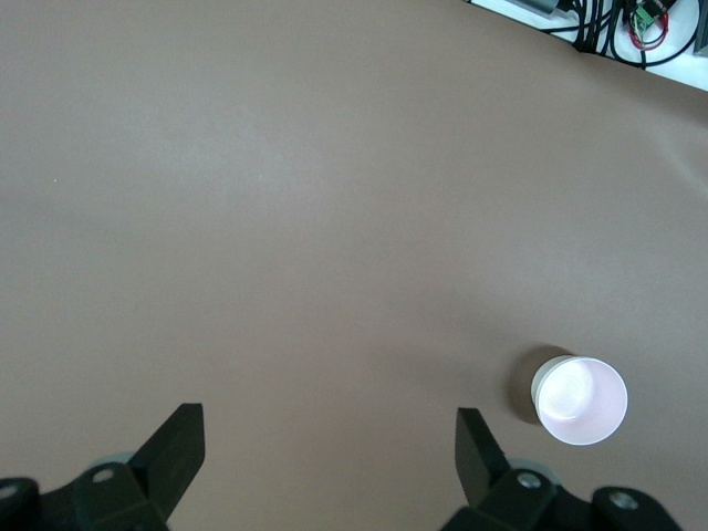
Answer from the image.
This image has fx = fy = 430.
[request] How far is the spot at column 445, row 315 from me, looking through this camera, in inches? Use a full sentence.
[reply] The spot at column 445, row 315 is at a depth of 24 inches.
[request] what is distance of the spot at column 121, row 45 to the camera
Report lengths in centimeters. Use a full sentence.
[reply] The spot at column 121, row 45 sits 58 centimeters from the camera.
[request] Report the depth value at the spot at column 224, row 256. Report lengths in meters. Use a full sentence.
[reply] Looking through the camera, the spot at column 224, row 256 is about 0.60 meters away.
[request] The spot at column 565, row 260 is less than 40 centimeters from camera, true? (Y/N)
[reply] N
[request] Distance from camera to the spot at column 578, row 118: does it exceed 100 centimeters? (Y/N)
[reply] N
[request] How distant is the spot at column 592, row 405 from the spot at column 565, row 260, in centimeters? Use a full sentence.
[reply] The spot at column 565, row 260 and the spot at column 592, row 405 are 21 centimeters apart.
